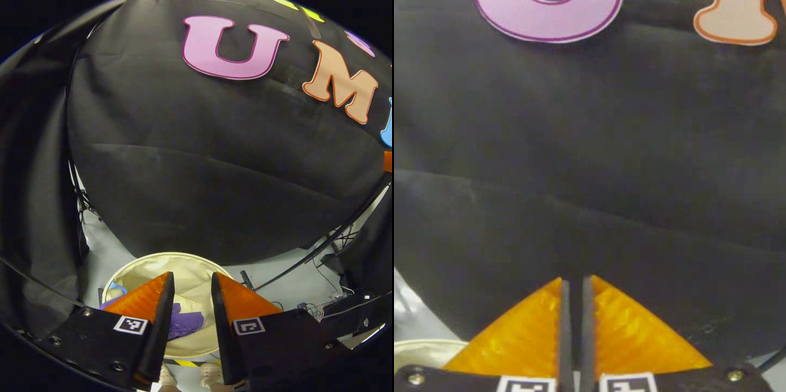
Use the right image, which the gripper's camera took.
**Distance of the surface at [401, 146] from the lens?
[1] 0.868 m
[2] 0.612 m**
2

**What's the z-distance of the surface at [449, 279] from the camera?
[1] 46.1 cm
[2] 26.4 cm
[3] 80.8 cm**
3

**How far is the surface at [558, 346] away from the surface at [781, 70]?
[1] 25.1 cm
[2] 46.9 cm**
2

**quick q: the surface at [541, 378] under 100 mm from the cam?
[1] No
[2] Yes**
2

